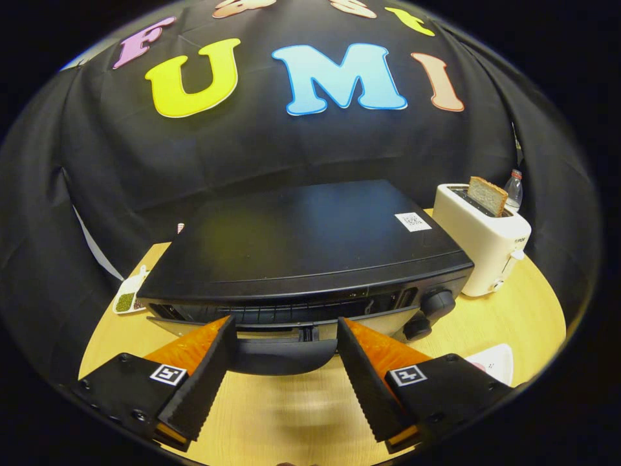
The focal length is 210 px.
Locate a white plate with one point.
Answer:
(495, 362)

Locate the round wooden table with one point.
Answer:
[520,310]

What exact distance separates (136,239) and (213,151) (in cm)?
48.6

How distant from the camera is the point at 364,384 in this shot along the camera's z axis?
2.80 inches

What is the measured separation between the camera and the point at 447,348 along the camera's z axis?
0.707ft

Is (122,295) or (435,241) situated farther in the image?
(122,295)

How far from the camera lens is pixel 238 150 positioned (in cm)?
49.8

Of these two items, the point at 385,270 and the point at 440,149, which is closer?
the point at 385,270

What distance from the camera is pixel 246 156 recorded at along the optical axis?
51.2 cm

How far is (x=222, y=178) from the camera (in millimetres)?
533

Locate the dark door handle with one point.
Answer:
(284,356)

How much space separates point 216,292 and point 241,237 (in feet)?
0.263

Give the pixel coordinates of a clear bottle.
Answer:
(513,189)

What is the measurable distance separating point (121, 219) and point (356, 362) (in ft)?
2.756

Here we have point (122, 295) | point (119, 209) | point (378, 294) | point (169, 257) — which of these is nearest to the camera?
point (378, 294)

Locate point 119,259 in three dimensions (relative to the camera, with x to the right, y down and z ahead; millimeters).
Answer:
(-807, 129, 598)

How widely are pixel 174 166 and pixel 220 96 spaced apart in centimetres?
27.1

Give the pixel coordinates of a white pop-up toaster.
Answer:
(482, 243)

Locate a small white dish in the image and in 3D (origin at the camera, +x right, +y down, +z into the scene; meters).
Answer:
[130,296], at (-0.436, 0.177, 0.340)

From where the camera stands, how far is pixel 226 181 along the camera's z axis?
1.769 feet

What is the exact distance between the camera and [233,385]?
198 mm

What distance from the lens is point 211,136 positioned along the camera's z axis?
1.516 ft

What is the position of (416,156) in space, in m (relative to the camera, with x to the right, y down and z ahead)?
(0.342, -0.277, 0.556)
